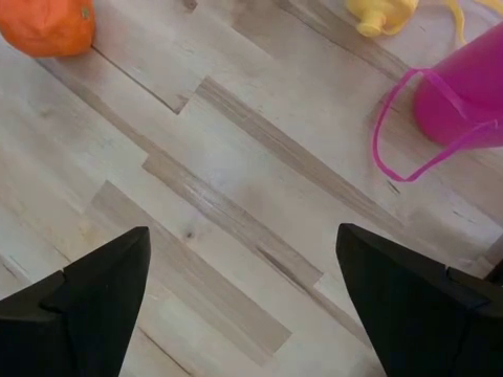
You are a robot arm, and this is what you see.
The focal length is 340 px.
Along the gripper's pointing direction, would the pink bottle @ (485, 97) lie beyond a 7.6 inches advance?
no

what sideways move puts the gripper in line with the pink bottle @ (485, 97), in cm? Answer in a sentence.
To line the gripper up with the pink bottle @ (485, 97), it needs to move 12.5 centimeters to the right.

